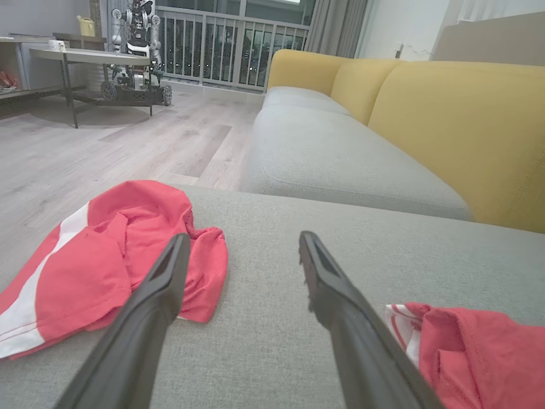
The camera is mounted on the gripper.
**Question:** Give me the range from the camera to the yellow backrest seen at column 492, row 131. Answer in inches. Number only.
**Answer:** 30.5

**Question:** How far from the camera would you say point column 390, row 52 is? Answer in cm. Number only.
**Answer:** 240.1

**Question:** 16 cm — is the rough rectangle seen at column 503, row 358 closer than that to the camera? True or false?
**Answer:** False

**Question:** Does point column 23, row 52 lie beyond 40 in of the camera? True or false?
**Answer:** True

